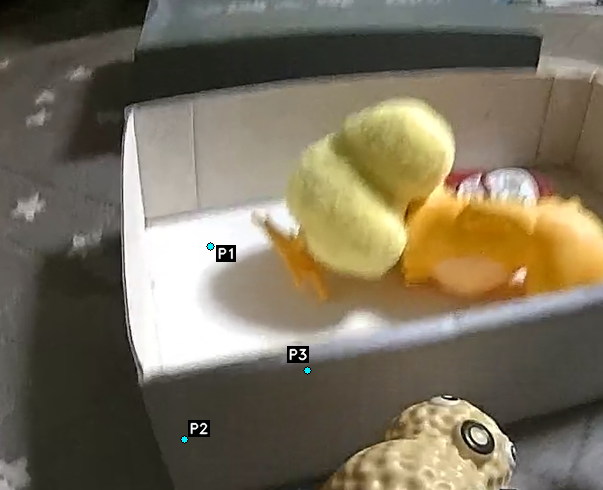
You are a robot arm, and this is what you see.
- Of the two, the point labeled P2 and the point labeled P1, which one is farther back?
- the point labeled P1
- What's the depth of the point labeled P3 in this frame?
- 190mm
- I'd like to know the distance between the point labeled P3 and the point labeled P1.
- 164mm
